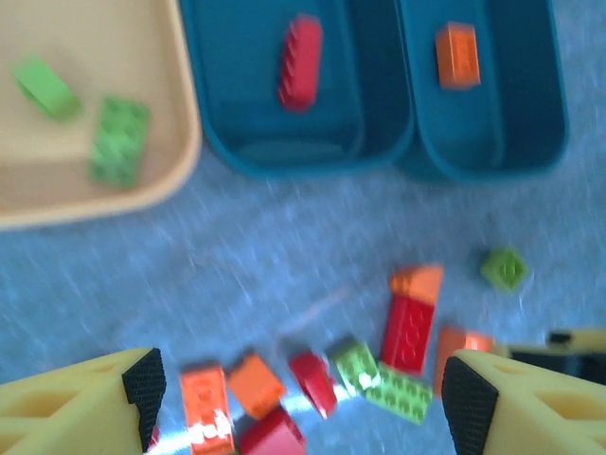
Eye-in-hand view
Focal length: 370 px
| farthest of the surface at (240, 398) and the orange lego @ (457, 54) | The orange lego @ (457, 54) |
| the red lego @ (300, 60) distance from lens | 11.6 inches |
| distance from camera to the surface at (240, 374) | 11.3 inches |
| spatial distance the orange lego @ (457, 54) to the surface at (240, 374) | 13.6 inches |
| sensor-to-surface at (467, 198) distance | 14.8 inches |
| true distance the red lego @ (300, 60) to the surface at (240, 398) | 10.4 inches |
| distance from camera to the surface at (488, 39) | 15.3 inches |
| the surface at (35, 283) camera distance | 10.3 inches |
